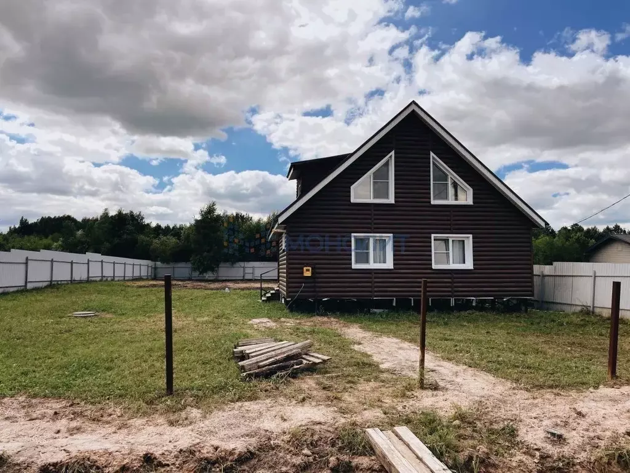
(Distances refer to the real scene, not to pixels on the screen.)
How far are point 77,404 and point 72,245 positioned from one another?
5481 centimetres

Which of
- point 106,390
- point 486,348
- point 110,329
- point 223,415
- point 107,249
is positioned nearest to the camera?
point 223,415

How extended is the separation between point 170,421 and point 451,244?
15169 mm

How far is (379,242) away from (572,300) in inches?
312

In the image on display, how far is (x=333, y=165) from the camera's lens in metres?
19.9

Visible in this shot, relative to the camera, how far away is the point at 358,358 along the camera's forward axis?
9.66 meters

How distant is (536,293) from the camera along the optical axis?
21.0 metres

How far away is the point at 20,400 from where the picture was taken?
6949 mm

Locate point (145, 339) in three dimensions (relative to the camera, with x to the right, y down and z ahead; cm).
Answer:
(-429, 261, 1188)

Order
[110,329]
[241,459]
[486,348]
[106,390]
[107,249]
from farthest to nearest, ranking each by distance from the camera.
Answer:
[107,249] > [110,329] > [486,348] > [106,390] > [241,459]

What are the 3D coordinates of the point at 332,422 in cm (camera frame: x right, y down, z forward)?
(22, 233, 589)

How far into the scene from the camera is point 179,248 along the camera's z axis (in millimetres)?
50469

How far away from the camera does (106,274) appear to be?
37531 mm

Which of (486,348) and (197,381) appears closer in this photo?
(197,381)

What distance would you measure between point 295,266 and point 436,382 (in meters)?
10.8

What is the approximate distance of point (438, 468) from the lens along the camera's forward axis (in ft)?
15.5

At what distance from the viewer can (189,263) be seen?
5031 centimetres

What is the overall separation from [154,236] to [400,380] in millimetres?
54293

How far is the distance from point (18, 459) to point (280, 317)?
1229cm

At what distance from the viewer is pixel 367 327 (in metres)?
15.0

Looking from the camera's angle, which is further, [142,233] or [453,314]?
[142,233]

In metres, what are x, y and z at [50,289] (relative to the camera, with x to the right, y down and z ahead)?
(-14.09, 2.83, 24.98)

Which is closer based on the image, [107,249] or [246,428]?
[246,428]
